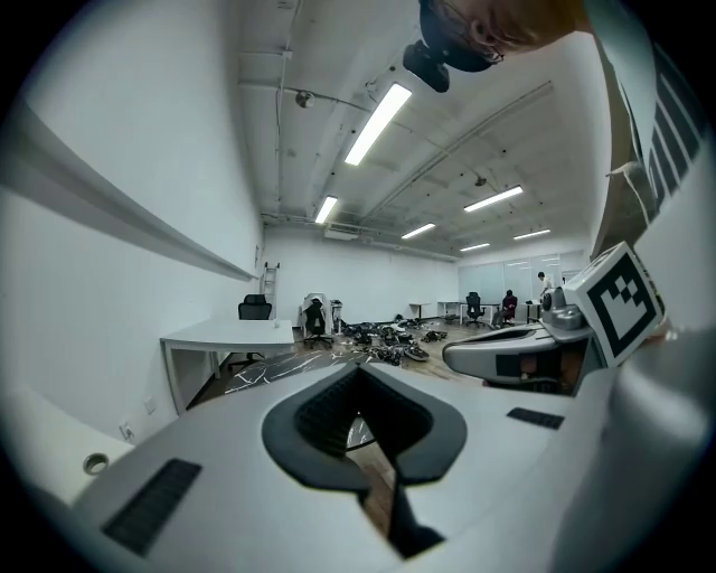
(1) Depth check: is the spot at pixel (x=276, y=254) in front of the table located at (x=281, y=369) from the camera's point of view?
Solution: no
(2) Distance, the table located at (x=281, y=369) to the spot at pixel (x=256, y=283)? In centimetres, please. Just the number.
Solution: 414.5
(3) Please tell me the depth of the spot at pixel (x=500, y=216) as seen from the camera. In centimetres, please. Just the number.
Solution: 444.5
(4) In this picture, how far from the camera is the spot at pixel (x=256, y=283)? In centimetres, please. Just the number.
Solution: 417.4
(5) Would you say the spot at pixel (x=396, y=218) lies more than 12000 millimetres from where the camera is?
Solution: no
